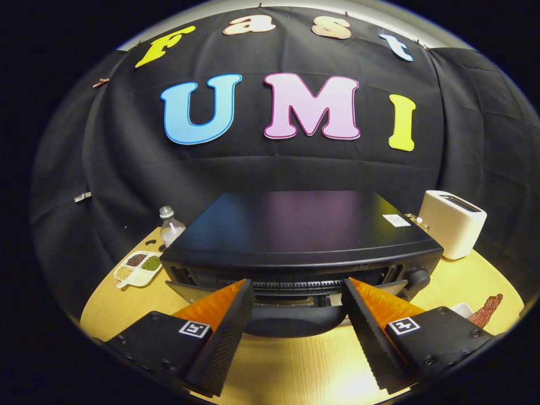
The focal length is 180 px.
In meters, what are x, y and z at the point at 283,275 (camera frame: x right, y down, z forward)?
(0.010, 0.076, 0.156)

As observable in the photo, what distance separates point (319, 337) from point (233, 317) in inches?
8.64

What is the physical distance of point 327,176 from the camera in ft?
2.19

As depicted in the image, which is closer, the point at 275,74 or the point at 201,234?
the point at 201,234

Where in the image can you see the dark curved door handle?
(296, 325)

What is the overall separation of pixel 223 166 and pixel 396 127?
725mm

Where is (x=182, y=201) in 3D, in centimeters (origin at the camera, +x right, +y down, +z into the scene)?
(-36.7, -1.0, 70.9)

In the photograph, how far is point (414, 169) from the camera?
63.4cm

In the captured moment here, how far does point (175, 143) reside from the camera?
629 mm

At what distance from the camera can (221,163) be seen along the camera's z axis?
662 millimetres

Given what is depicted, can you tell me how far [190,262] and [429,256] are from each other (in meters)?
0.26

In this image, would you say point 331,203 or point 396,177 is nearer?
point 331,203

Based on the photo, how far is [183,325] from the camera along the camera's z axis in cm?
6.6

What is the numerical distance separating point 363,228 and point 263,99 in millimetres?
611

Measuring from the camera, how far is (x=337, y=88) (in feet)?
1.75

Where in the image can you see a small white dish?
[462,308]

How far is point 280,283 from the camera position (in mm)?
162

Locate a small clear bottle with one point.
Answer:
(171,225)

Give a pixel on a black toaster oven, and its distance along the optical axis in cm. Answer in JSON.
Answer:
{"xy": [296, 231], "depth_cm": 21.2}

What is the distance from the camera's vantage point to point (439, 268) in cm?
27.5

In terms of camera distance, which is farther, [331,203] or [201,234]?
[331,203]

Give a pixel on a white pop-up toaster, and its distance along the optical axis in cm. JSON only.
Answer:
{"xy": [453, 221], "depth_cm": 29.8}
